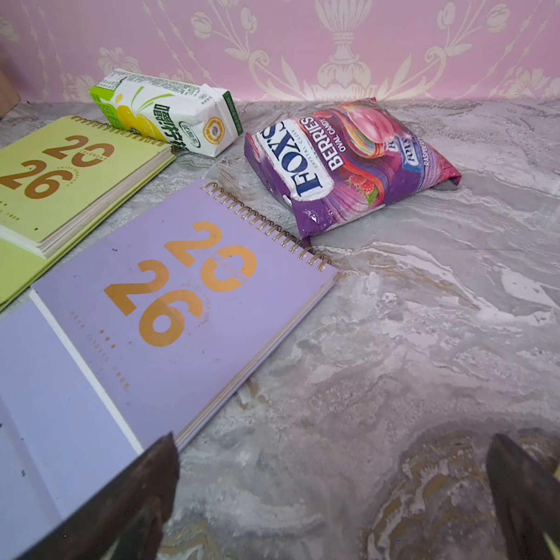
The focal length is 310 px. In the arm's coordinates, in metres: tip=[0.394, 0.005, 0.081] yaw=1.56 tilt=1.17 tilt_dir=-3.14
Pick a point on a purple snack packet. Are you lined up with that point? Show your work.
Purple snack packet: at (338, 162)
Going straight down, the gripper lands at: (333, 492)
Offset right in the picture ~ 0.005 m
Offset up in the picture ~ 0.194 m
Picture right, in the arm's axes = (cos(yaw), sin(yaw)) = (cos(1.56), sin(1.56)) = (0.011, 1.000)
Picture up, in the arm's axes = (-sin(yaw), cos(yaw)) = (-1.000, 0.011)
Move = offset right * picture right + offset up * picture up = 0.005 * (0.011, 1.000) + 0.194 * (-1.000, 0.011) = (-0.194, 0.007) m
Goal = tip + move = (0.394, 0.005) + (-0.194, 0.007) = (0.200, 0.012) m
Distance to move = sqrt((-0.194)**2 + 0.007**2) = 0.194 m
Lined up (within 0.02 m)? 0.194 >= 0.02, so no
